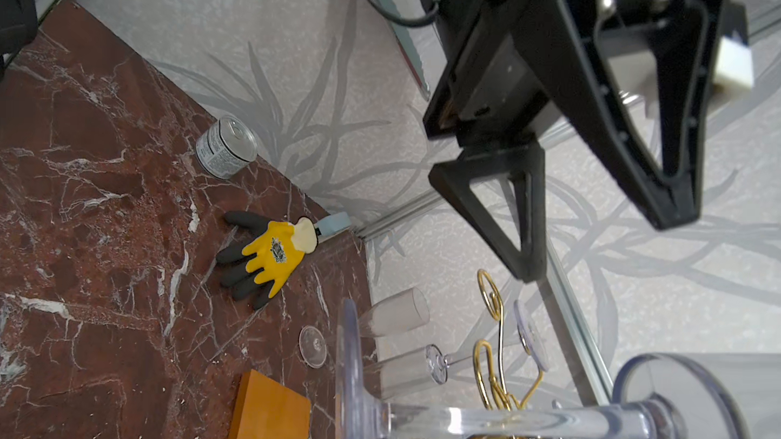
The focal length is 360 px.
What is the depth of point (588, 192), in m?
0.706
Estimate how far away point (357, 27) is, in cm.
60.8
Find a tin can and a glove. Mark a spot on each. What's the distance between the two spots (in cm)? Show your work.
Tin can: pixel (226, 146), depth: about 54.8 cm
Glove: pixel (270, 257), depth: about 58.3 cm
Offset in the image plane: about 16.6 cm
Depth offset = 58.3 - 54.8 = 3.5 cm
Total distance = sqrt(offset in the image plane^2 + depth offset^2) = sqrt(16.6^2 + 3.5^2) = 17.0 cm
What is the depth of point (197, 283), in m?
0.486
